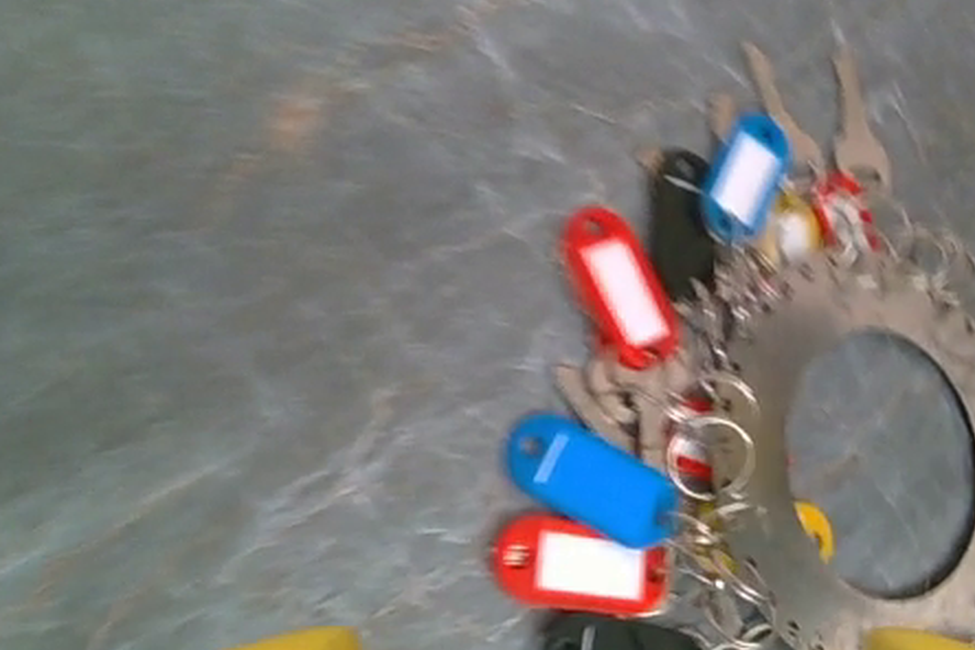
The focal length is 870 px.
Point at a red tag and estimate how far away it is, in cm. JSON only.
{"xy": [615, 279], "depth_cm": 24.1}
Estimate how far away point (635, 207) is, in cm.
25.6
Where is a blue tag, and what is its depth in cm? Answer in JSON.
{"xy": [591, 482], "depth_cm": 22.4}
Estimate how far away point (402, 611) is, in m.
0.205
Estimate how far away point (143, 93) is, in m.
0.201
